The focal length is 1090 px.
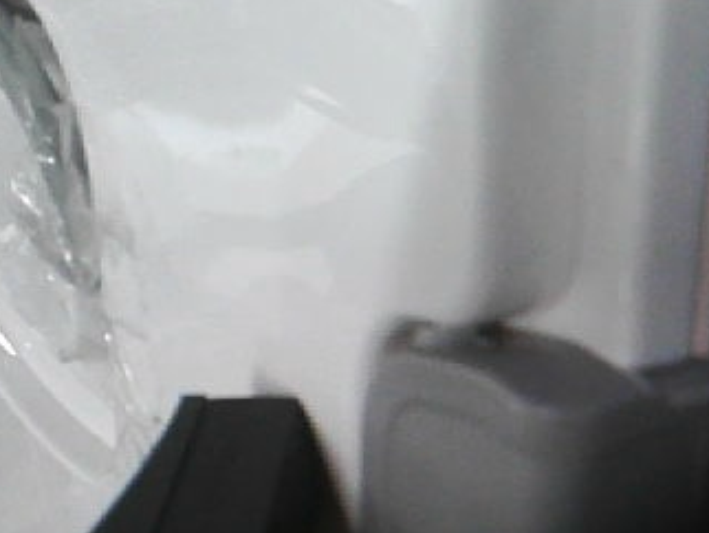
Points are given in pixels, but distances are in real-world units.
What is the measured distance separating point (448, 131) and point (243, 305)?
0.037 metres

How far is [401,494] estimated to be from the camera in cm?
10.0

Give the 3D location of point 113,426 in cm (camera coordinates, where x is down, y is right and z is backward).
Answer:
(2.7, -4.0, -19.5)

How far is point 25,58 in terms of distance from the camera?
0.525ft

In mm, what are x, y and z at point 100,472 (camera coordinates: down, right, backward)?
(38, -47, -215)

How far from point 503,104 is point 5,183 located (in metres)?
0.113

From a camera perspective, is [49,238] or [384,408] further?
[49,238]

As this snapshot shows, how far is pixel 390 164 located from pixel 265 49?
22mm

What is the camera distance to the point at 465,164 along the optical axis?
0.093 m

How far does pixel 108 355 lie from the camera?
17.9 centimetres

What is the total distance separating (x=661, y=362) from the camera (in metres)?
0.093

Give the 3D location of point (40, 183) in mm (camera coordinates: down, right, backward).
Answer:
(-13, -46, -169)

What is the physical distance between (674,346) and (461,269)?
2.0 cm

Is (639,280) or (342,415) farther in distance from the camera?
(342,415)

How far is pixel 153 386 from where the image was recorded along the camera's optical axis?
16.2 cm

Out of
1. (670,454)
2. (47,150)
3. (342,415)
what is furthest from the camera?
(47,150)

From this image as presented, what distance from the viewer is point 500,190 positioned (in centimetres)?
9.3

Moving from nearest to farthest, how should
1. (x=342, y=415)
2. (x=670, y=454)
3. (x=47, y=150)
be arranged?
(x=670, y=454)
(x=342, y=415)
(x=47, y=150)

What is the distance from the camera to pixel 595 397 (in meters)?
0.084

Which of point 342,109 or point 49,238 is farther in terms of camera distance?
point 49,238

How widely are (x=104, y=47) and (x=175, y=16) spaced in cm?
2.0

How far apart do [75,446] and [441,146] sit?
0.470ft

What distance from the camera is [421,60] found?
9.4cm
